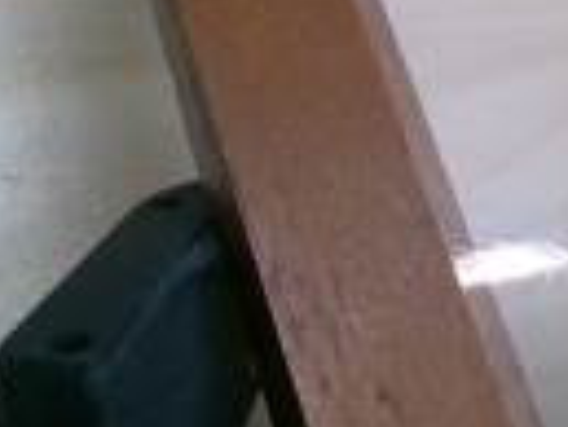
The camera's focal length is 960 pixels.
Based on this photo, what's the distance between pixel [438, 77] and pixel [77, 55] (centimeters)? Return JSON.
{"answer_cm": 5.2}

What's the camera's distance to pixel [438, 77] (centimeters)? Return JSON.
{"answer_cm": 14.6}

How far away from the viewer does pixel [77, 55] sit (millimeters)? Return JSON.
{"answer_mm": 130}

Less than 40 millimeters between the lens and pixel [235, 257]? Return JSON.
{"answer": false}

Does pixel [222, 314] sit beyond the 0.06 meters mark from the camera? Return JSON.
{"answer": true}

